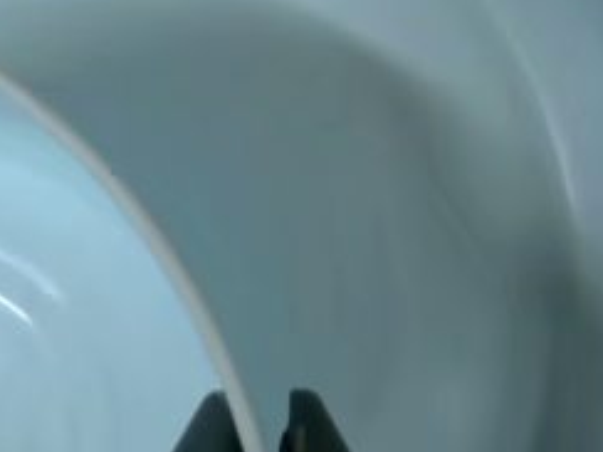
**whats closer to the camera the surface at (238, 431) or the surface at (312, 18)**
The surface at (238, 431).

**How far is the surface at (413, 396) from where the picture was taken?**
13.0 centimeters.

**What's the depth of the surface at (406, 376) in this frame?**
13.0 centimeters.

**Range to the surface at (552, 117)?**
12.5 centimeters.

